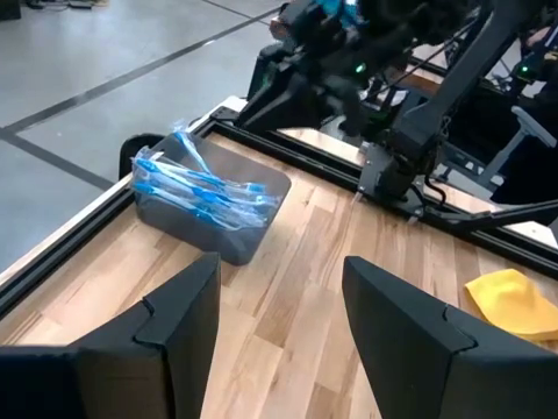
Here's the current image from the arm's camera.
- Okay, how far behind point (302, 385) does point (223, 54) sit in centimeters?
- Estimated 328.3 centimeters.
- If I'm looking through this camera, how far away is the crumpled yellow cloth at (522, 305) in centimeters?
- It's roughly 58.1 centimeters from the lens.
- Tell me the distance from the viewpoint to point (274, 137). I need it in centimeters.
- Around 78.2 centimeters.
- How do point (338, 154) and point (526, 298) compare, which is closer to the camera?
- Point (526, 298) is nearer the lens.
